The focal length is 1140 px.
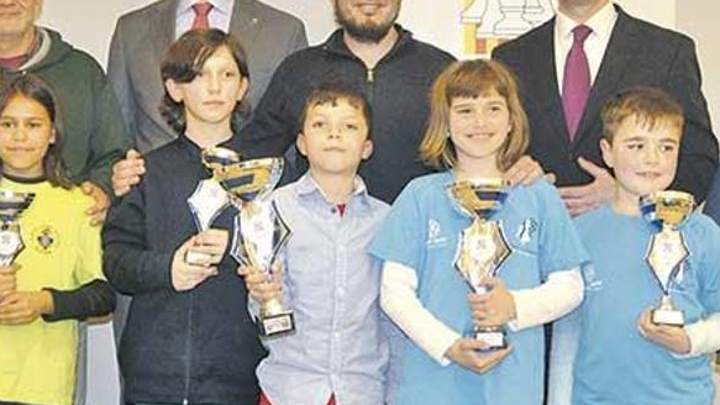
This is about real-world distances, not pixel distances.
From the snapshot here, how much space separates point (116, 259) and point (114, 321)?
97 cm

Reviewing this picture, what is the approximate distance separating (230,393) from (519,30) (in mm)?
2069

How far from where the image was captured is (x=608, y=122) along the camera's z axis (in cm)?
325

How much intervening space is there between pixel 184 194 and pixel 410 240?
691 mm

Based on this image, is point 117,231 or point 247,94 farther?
point 247,94

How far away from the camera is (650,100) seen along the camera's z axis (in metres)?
3.21

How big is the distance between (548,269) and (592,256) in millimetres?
157

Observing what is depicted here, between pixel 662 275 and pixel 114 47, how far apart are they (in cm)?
225

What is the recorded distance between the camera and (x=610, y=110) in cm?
326

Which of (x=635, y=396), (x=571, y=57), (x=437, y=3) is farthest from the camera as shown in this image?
(x=437, y=3)

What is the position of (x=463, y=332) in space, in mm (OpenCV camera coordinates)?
(278, 350, 3040)

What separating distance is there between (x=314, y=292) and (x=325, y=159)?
37 cm

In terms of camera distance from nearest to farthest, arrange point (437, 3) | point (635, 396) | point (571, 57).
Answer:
point (635, 396), point (571, 57), point (437, 3)

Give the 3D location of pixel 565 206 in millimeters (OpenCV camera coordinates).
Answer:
(584, 12, 3227)

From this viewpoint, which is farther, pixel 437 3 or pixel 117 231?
pixel 437 3

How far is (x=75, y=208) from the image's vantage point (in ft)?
11.6

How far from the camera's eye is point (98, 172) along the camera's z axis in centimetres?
381

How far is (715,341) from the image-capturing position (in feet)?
10.0

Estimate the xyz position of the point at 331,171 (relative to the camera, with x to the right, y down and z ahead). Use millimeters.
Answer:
(-80, -88, 3211)

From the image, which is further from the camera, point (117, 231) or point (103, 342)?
point (103, 342)

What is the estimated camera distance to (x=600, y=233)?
10.5 ft

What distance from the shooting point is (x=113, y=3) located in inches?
198

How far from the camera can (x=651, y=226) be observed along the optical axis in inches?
123
